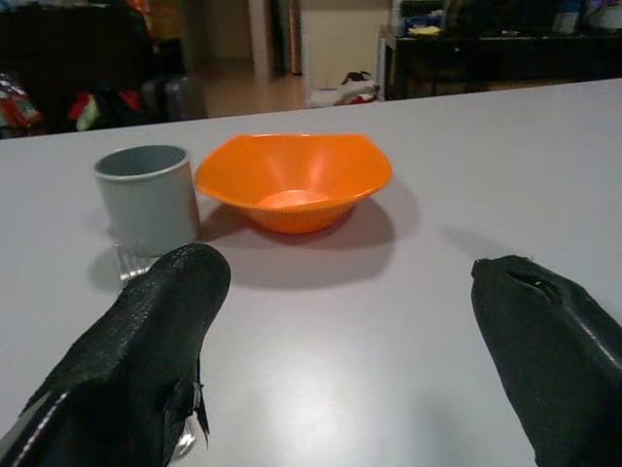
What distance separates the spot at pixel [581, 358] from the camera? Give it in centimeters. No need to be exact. 6 cm
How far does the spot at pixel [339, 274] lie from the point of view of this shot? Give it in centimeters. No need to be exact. 32 cm
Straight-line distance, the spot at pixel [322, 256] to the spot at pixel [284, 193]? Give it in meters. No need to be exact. 0.11 m
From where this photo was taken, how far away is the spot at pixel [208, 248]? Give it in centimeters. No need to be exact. 9 cm
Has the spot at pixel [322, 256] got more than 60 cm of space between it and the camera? No
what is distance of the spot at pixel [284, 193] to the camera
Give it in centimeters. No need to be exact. 42 cm
